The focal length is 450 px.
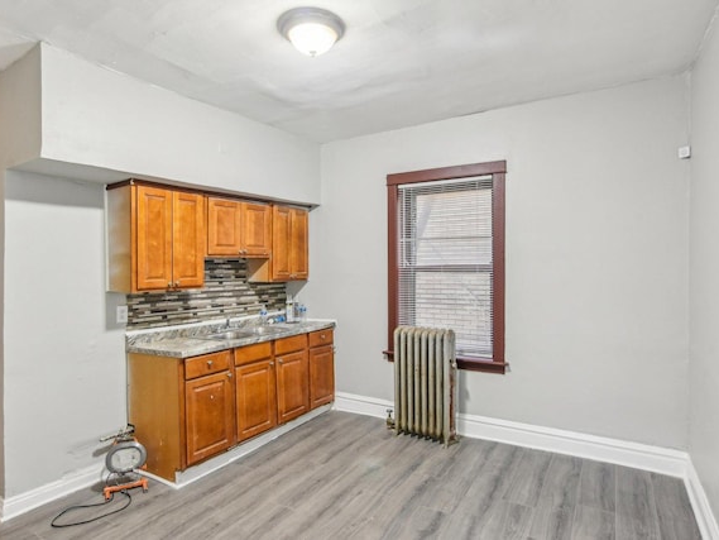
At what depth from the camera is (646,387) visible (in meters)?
3.14

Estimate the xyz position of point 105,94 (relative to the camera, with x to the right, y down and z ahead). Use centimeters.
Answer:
(-155, -107, 269)

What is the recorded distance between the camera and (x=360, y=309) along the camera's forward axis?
4.36 metres

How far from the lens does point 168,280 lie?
10.4 ft

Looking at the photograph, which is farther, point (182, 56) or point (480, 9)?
point (182, 56)

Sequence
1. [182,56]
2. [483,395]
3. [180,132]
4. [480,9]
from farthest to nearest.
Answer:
[483,395], [180,132], [182,56], [480,9]

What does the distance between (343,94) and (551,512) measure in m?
3.03

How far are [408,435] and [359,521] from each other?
1.30 metres

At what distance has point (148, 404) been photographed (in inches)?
122

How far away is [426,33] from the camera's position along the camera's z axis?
7.91ft

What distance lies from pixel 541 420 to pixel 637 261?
138cm

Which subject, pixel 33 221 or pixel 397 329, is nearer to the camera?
pixel 33 221

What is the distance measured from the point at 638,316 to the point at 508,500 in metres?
1.55

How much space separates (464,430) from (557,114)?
104 inches

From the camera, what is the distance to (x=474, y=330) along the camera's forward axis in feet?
12.5

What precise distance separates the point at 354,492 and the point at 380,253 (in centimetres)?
211

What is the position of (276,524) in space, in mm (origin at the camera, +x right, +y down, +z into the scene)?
(-470, 1430, 2500)

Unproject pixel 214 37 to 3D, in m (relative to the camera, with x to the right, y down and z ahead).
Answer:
(-0.79, -1.26, 2.41)

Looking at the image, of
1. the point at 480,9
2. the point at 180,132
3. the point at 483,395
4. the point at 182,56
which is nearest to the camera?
the point at 480,9

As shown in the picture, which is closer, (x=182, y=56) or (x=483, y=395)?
(x=182, y=56)

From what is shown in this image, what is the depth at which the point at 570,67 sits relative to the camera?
9.49 ft

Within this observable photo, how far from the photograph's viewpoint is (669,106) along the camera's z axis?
3058 millimetres

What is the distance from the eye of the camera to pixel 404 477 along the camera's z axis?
9.98 feet
